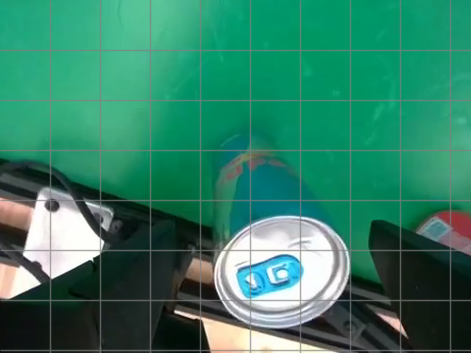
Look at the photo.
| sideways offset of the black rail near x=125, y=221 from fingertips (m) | left by 0.097 |
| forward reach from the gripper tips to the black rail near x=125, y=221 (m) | 0.108 |
